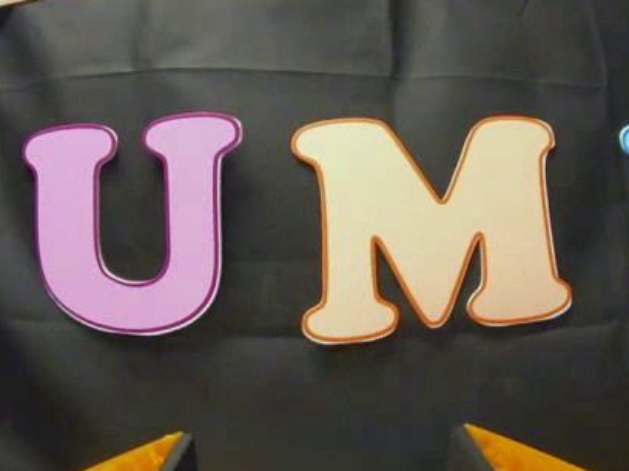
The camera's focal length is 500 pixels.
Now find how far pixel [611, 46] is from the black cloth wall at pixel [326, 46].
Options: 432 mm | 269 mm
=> 432 mm
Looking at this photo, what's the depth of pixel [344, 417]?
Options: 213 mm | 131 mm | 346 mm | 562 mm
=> 562 mm
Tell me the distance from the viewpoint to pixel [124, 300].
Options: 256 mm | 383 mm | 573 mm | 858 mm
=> 573 mm
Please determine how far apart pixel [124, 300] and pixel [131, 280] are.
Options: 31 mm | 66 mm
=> 31 mm
